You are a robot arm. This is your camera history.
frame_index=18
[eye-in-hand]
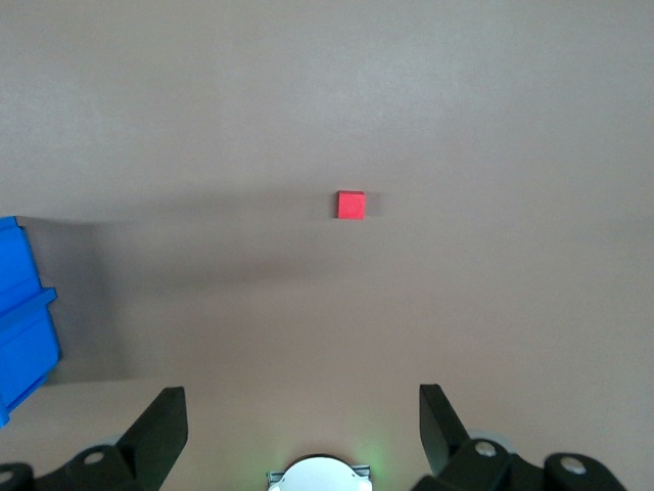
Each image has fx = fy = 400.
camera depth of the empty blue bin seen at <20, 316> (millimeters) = 545
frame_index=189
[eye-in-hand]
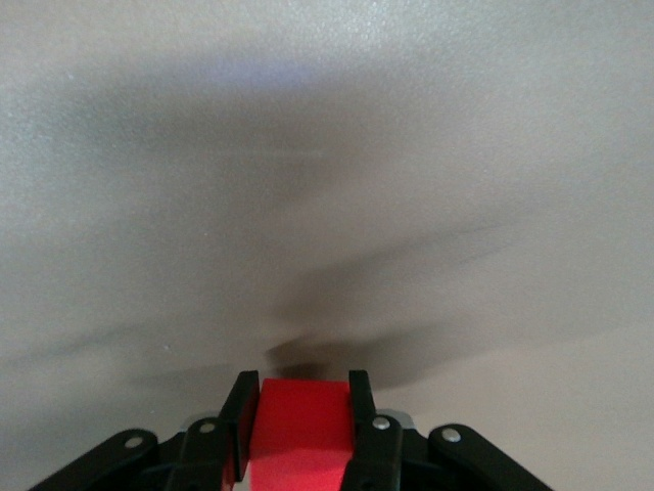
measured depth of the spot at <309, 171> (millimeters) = 133
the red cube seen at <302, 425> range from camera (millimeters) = 132
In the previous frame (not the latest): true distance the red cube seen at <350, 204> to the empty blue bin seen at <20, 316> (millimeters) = 485
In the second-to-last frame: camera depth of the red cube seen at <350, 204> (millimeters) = 548
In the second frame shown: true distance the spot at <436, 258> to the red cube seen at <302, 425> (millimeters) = 76
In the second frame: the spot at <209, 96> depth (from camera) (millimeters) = 122
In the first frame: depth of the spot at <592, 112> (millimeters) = 550
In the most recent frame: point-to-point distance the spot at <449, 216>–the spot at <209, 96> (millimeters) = 90
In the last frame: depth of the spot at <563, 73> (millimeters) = 124
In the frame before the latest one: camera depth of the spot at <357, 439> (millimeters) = 699
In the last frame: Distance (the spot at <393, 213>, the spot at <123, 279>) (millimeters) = 103
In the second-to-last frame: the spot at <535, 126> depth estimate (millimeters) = 554
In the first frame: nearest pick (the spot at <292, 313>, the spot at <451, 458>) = spot at <451, 458>
